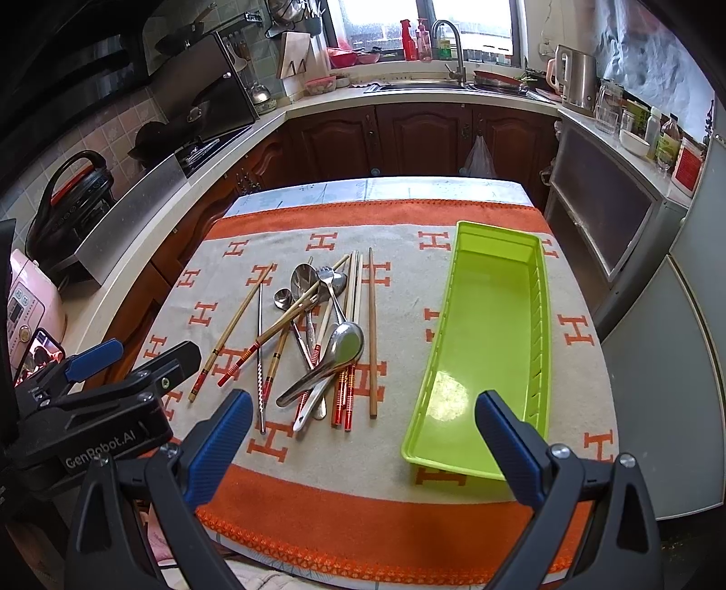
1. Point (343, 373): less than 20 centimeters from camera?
No.
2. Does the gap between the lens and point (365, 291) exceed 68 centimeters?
No.
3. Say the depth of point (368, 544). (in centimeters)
Close to 18.2 centimeters.
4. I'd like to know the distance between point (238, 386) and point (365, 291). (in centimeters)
About 19.8 centimeters.
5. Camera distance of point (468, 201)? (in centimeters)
43.8 centimeters or so.
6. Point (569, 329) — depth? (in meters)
That's 0.272 meters.
